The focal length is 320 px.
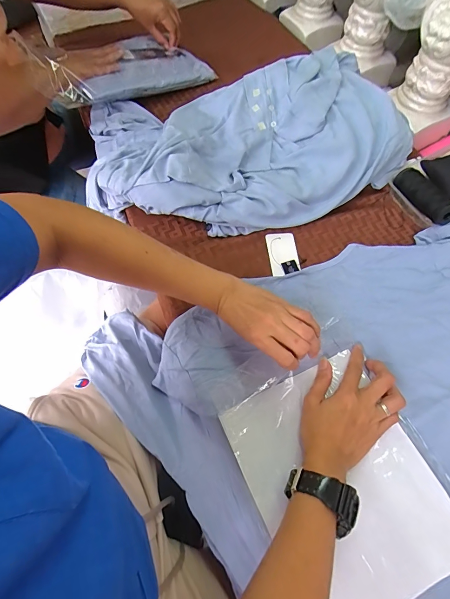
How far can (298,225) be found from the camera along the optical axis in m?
0.54

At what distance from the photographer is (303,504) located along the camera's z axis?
0.32m

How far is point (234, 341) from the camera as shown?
0.46m

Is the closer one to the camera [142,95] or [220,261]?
[220,261]

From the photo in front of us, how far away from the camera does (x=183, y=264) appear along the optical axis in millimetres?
390

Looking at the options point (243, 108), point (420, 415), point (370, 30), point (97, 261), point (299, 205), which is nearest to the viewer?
point (97, 261)

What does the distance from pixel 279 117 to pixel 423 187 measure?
0.898 feet

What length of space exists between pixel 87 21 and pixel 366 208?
30.60 inches

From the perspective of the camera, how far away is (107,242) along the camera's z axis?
1.145ft

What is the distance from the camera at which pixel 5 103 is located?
0.47 m

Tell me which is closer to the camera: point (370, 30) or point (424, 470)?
point (424, 470)

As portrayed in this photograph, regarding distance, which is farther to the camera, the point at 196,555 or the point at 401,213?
the point at 401,213

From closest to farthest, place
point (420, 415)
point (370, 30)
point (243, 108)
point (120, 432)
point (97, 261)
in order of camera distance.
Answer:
point (97, 261), point (420, 415), point (120, 432), point (243, 108), point (370, 30)

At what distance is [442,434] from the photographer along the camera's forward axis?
1.331 feet

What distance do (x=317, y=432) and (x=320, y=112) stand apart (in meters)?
0.51

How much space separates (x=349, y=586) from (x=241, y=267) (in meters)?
0.41

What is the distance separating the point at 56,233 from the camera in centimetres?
32.7

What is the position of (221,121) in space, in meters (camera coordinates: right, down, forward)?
(-0.005, -0.324, 0.591)

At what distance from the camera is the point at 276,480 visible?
1.260 feet

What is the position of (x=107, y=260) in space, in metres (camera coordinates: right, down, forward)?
(-0.130, -0.043, 0.360)

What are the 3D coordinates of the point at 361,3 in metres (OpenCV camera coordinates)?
(0.279, -0.605, 0.662)

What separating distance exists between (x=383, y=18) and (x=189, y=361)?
79.9cm

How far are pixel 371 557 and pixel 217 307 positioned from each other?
327 millimetres
